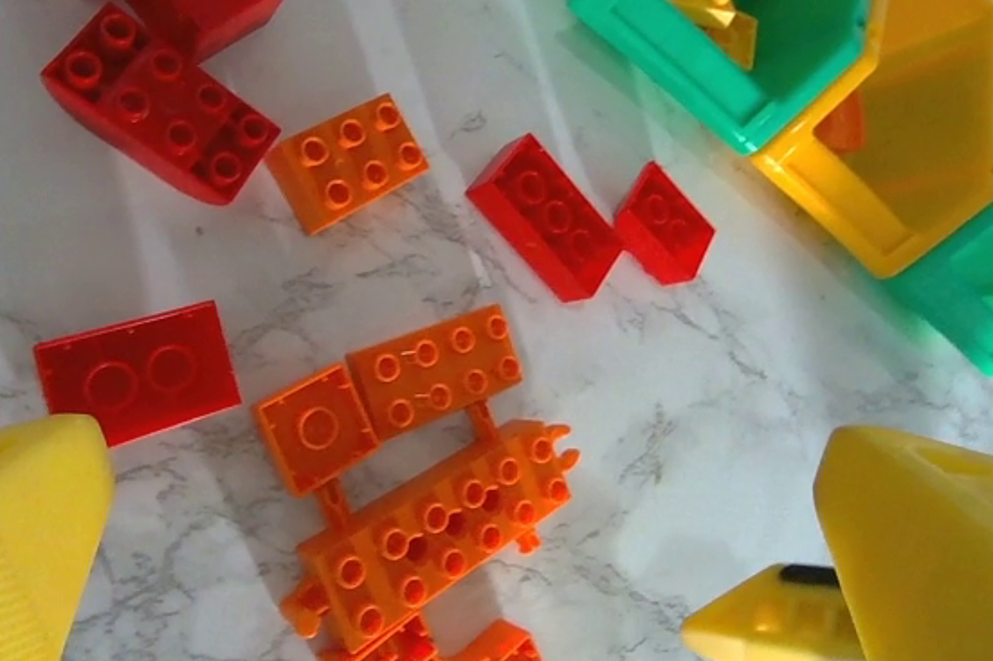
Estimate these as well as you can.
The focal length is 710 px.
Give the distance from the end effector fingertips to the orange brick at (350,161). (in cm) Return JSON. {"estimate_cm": 15.9}
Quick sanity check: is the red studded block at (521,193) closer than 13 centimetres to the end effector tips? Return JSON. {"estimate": false}
